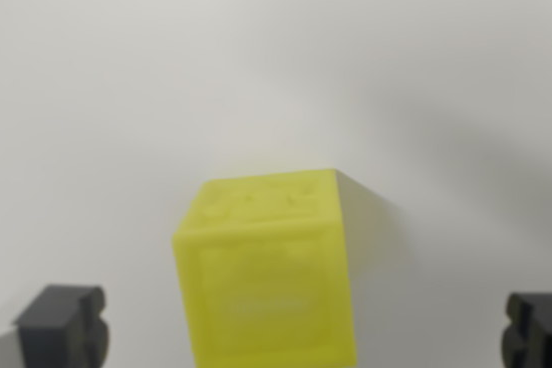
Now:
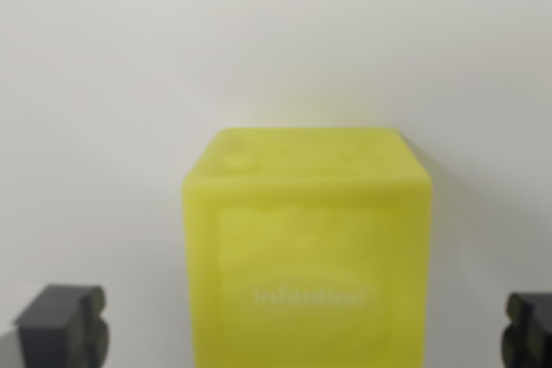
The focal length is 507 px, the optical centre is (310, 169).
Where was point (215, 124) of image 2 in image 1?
[200, 178]
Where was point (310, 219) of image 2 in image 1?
[263, 253]
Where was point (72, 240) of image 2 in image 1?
[100, 273]
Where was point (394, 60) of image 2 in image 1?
[330, 121]
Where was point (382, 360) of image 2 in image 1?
[325, 347]
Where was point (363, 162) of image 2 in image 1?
[302, 207]
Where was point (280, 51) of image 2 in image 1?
[243, 121]
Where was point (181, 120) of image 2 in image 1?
[174, 177]
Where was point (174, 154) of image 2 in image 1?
[171, 202]
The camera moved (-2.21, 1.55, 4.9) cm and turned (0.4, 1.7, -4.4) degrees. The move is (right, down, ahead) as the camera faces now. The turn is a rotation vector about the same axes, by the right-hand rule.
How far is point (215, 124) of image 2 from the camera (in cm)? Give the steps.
Match in image 1: (200, 178)
Lens distortion: small
Corrected for the turn = (200, 178) rotated by (-0.4, -1.7, 4.4) degrees = (184, 173)
Disparity in y = 173 - 124 = 49 px
Pixels from centre = 173 - 169 = 4 px
Depth = (focal length * move down - pixels from centre * move ahead) / disparity = (507 * 1.55 - 4 * 4.9) / 49 = (785.85 - 19.6) / 49 = 766.25 / 49 = 15.6 cm
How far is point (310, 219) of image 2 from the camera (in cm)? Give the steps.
Match in image 1: (263, 253)
Lens distortion: small
Corrected for the turn = (263, 253) rotated by (-0.4, -1.7, 4.4) degrees = (241, 252)
Disparity in x = 241 - 310 = -69 px
Pixels from centre = 241 - 310 = -69 px
Depth = (focal length * move right - pixels from centre * move ahead) / disparity = (507 * (-2.21) - (-69) * 4.9) / (-69) = (-1120.47 - (-338.1)) / (-69) = -782.37 / (-69) = 11.3 cm
